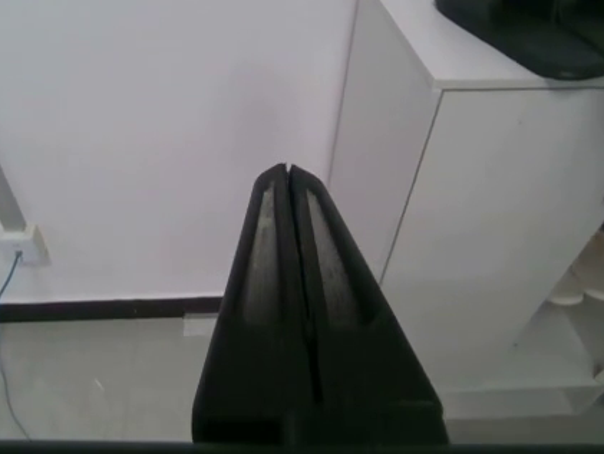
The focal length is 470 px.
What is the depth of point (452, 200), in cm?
40.6
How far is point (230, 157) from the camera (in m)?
0.65
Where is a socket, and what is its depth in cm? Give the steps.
Position in the image: (13, 240)
Edges: (3, 254), (43, 242)
Size in pixels = √((43 - 3)² + (254 - 242)²) = 42 px
Real size ≈ 6.6 cm
Depth = focal length · real size / size in pixels = 470 · 6.6 / 42 = 73.9 cm
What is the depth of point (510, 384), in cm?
70.4
